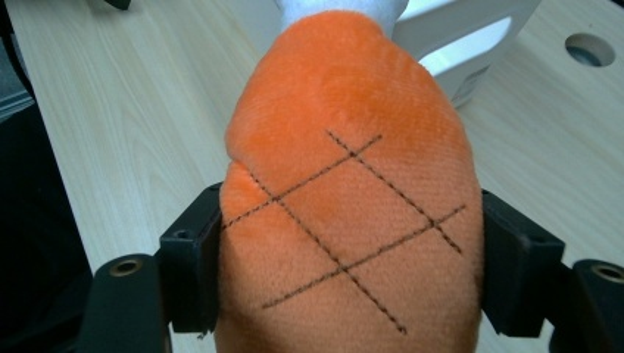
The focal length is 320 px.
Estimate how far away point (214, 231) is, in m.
0.074
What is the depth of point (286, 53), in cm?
8.3
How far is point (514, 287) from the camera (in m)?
0.068
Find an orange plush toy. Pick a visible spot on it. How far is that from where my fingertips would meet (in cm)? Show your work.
Where the fingertips would meet: at (336, 194), depth ≈ 11.2 cm
Orange plush toy: at (352, 259), depth ≈ 6.7 cm
Ahead = object depth - fingertip depth = 6.7 - 11.2 = -4.5 cm
Right of the fingertips ≈ 0.0 cm
Down from the fingertips ≈ 1.1 cm
Total distance = √(ahead² + right² + down²) = √((-4.5)² + 0.0² + 1.1²) = 4.6 cm
